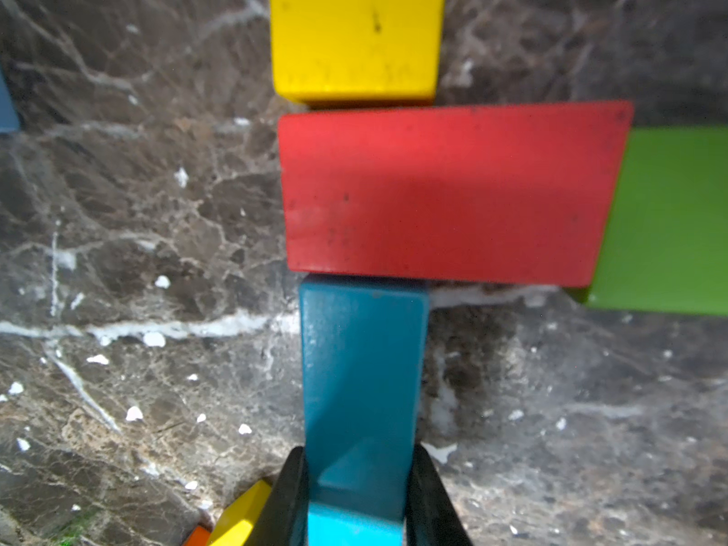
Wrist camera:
- camera-to-teal blue bar at column 362, row 369 distance: 68 millimeters
- fingertip-to-red block at column 447, row 194 displacement: right by 16 millimeters; up by 76 millimeters; back by 8 millimeters
- Up/down (gripper camera) from the gripper's centerline to the yellow bar at column 356, row 46: up
- horizontal and vertical end effector correction for the teal blue bar at column 362, row 369: right by 1 millimeter; up by 41 millimeters
- gripper tip distance to the green bar at column 697, row 221: 93 millimeters
